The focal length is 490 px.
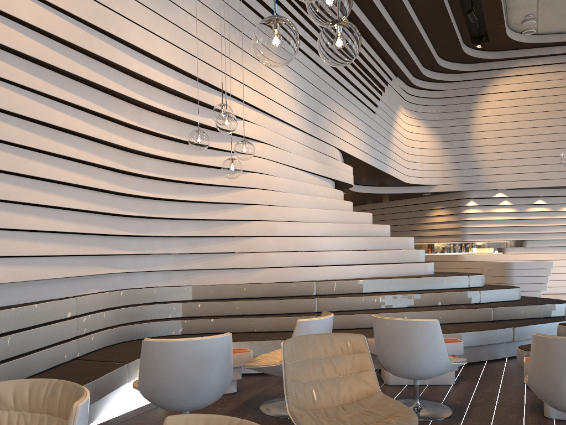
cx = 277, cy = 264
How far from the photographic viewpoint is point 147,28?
3917 mm

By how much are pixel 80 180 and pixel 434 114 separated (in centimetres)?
1057

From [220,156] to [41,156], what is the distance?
6.80ft

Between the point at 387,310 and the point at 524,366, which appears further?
the point at 387,310

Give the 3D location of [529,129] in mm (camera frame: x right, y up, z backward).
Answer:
(6081, 3268, -11765)

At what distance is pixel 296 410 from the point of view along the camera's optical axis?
8.53 feet

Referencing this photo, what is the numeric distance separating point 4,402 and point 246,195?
3802 mm

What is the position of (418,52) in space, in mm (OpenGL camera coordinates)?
(3109, 4679, -10719)

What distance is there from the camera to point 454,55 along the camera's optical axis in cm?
1139

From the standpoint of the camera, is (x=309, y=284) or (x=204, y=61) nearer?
(x=204, y=61)

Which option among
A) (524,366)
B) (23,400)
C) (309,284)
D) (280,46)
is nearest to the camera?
(280,46)

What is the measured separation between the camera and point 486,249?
523 inches

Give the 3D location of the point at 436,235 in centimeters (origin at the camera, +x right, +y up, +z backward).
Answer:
(442, 82, -1348)

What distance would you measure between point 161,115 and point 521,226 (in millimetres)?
11085

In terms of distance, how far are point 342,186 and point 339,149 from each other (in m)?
0.70

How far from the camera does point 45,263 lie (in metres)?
3.68

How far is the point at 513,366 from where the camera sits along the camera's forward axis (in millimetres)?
5191

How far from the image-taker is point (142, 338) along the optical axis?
507 cm

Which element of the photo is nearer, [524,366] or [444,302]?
[524,366]

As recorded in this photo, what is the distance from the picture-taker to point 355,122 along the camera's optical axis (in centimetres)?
850

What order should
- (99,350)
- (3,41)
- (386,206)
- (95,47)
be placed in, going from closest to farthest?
(3,41), (95,47), (99,350), (386,206)

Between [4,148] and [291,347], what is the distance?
220 centimetres

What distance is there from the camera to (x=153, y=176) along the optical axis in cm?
455
